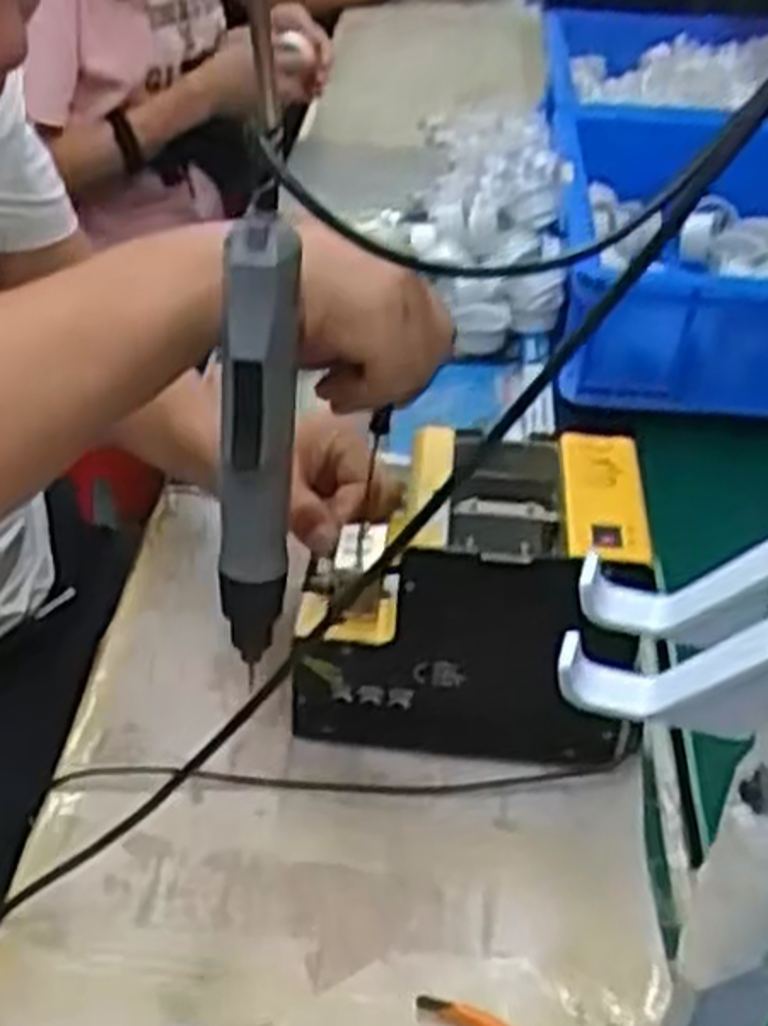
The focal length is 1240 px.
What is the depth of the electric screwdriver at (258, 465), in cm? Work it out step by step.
Edge pixels: (264, 208), (252, 667)
True span parallel to the image plane: about 20.1 cm
Span in pixels = sqrt((264 - 252)^2 + (667 - 208)^2) = 459 px
Depth = focal length * true span / span in pixels = 1240 * 20.1 / 459 = 54.3 cm
